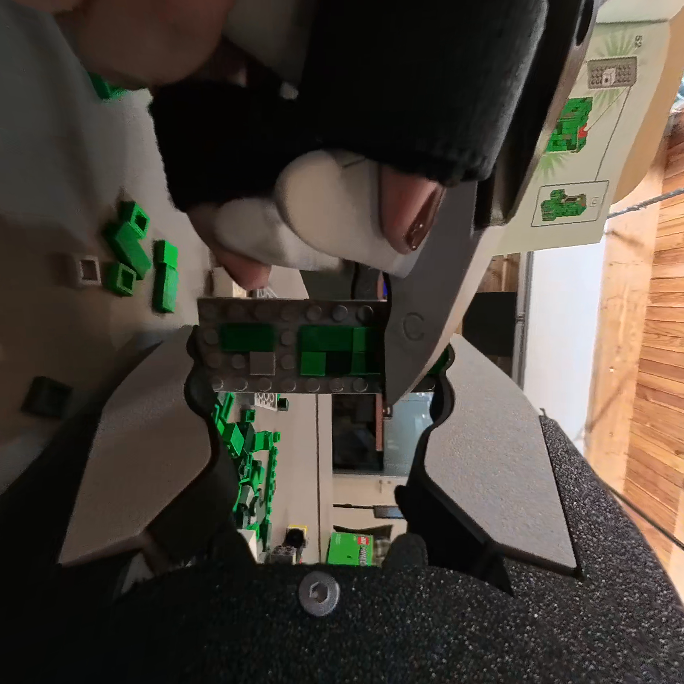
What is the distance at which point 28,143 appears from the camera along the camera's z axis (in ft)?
0.240

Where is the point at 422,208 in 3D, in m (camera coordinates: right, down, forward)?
(0.016, -0.027, 0.072)

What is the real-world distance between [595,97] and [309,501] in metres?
0.513

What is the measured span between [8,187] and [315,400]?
1.337 ft

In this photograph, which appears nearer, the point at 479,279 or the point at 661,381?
the point at 479,279

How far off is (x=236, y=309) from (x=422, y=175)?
0.069 metres

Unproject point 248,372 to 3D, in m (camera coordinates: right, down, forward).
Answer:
(-0.032, 0.011, 0.116)

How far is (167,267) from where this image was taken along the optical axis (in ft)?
0.386

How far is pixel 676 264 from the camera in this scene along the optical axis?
3252 mm

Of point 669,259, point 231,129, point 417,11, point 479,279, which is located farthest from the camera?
point 669,259

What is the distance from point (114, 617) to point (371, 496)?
455.0cm

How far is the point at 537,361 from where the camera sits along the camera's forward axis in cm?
376.4

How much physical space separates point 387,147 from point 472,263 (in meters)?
0.039

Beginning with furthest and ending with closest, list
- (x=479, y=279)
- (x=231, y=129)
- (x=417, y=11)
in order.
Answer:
(x=479, y=279)
(x=231, y=129)
(x=417, y=11)

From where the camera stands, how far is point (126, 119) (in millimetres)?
104

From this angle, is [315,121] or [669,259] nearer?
[315,121]

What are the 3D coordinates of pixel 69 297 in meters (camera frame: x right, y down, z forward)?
(-0.068, -0.011, 0.082)

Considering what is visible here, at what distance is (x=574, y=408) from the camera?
376.3 centimetres

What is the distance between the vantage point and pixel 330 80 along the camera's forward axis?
58 mm

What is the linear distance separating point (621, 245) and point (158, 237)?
4439mm

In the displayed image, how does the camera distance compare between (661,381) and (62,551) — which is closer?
(62,551)

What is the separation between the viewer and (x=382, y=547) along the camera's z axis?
2.905 meters

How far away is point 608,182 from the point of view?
0.400m
